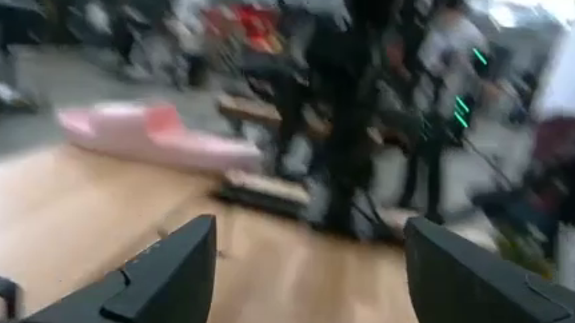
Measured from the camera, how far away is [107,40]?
4.722 metres

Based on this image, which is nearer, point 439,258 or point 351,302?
point 439,258

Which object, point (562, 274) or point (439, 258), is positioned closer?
point (439, 258)

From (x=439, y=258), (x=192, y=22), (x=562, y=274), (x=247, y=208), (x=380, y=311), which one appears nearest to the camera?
(x=439, y=258)

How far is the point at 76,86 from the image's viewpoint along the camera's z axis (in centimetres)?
455.0

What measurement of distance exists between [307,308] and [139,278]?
1.681ft

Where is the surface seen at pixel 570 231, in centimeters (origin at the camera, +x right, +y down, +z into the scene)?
(45.6, 11.3, 70.1)

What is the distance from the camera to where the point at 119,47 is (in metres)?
4.755

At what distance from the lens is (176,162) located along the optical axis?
506 millimetres

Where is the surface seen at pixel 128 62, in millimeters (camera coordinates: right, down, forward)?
(-1790, -1119, 4819)

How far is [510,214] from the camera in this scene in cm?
70.5

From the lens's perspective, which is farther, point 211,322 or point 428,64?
point 211,322

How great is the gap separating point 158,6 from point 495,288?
5.087m

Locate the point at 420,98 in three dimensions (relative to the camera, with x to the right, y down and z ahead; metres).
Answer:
(0.126, -0.060, 0.411)

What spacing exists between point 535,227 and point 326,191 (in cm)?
35.9

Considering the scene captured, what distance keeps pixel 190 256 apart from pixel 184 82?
5029 millimetres

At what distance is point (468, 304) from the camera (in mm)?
76

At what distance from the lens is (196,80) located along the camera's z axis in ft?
16.035

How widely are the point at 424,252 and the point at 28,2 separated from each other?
14.220 feet

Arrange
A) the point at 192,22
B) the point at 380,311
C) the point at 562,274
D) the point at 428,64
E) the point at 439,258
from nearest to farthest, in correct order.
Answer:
the point at 439,258
the point at 428,64
the point at 380,311
the point at 562,274
the point at 192,22

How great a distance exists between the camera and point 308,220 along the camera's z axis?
77.4cm

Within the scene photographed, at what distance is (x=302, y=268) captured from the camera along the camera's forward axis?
0.644 m

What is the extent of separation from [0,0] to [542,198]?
4.086 meters
